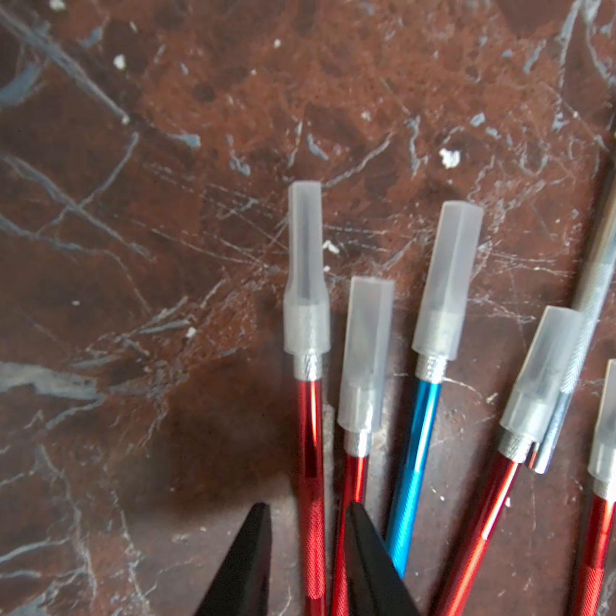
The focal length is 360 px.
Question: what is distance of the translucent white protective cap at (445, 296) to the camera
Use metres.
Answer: 0.098 meters

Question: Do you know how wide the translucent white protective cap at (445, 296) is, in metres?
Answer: 0.011 meters

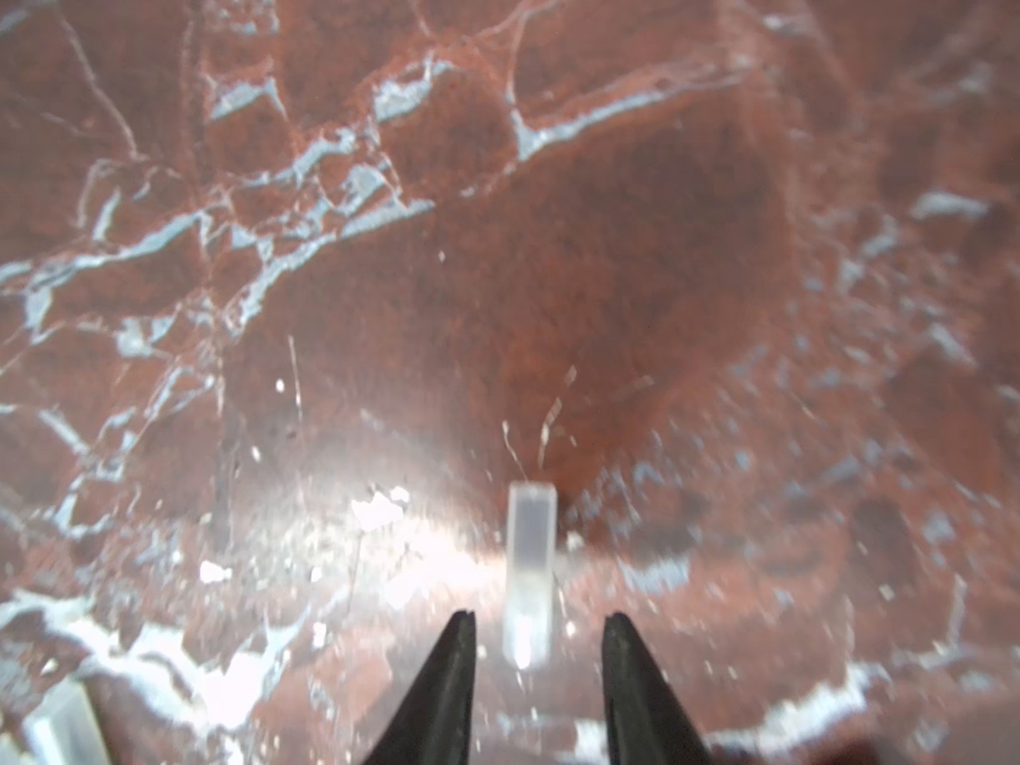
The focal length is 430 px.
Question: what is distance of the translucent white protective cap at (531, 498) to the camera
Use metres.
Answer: 0.107 meters

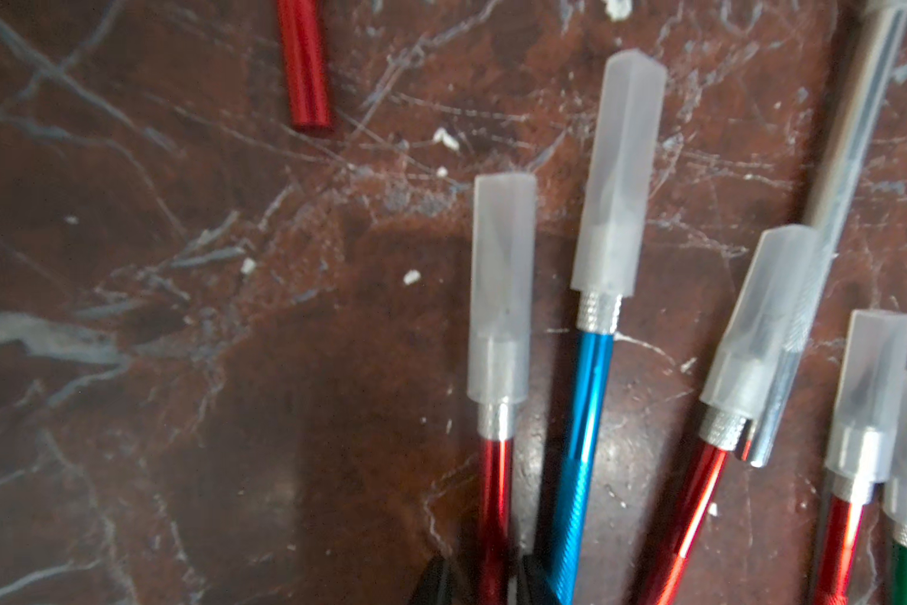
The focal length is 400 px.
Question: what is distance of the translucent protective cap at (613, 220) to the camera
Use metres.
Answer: 0.076 meters

